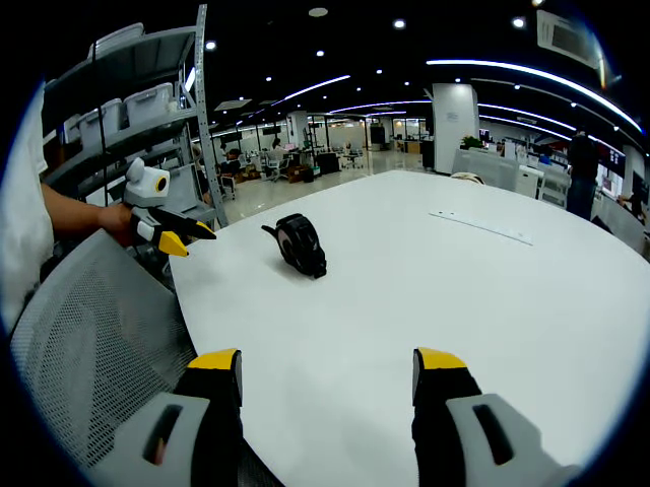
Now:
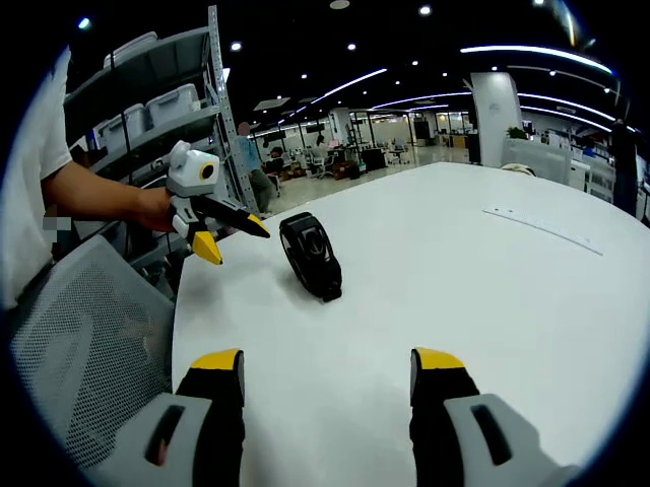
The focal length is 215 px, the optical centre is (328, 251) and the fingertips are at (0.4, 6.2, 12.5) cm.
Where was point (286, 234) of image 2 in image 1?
[285, 230]
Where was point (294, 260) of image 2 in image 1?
[289, 249]
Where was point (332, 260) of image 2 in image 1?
[318, 249]
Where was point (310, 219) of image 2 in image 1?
[302, 219]
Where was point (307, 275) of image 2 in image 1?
[301, 259]
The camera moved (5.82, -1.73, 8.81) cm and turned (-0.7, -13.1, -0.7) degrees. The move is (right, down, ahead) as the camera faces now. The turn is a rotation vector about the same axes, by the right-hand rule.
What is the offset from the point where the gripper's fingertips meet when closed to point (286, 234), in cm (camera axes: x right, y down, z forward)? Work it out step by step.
In image 1: (285, 230)
Lens distortion: small
Corrected for the turn = (285, 230) rotated by (0.7, 13.1, 0.7) degrees = (335, 228)
Shift in x = 335 − 286 = 49 px
Pixels from centre = 335 − 328 = 7 px
Depth = (focal length × move right − pixels from centre × move ahead) / shift = (215 × 5.82 − 7 × 8.81) / 49 = (1251.3 − 61.67) / 49 = 1189.63 / 49 = 24.3 cm
Right of the camera = (x − centre x) × depth / focal length = (286 − 328) × 24.3 / 215 = -4.7 cm
Down from the camera = (y − centre y) × depth / focal length = (234 − 251) × 24.3 / 215 = -1.9 cm
Offset = (right, down, depth) − fingertips = (-4.7, -1.9, 24.3) − (0.4, 6.2, 12.5) = (-5.1, -8.1, 11.8) cm
Would the fingertips close on that exact spot? no
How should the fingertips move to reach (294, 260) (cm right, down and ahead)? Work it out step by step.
In image 1: (289, 249)
Lens distortion: small
Corrected for the turn = (289, 249) rotated by (0.7, 13.1, 0.7) degrees = (339, 246)
Shift in x = 339 − 294 = 45 px
Pixels from centre = 339 − 328 = 11 px
Depth = (focal length × move right − pixels from centre × move ahead) / shift = (215 × 5.82 − 11 × 8.81) / 45 = (1251.3 − 96.91) / 45 = 1154.39 / 45 = 25.7 cm
Right of the camera = (x − centre x) × depth / focal length = (294 − 328) × 25.7 / 215 = -4.1 cm
Down from the camera = (y − centre y) × depth / focal length = (260 − 251) × 25.7 / 215 = 1.1 cm
Offset = (right, down, depth) − fingertips = (-4.1, 1.1, 25.7) − (0.4, 6.2, 12.5) = (-4.5, -5.1, 13.2) cm
Would the fingertips close on that exact spot? no
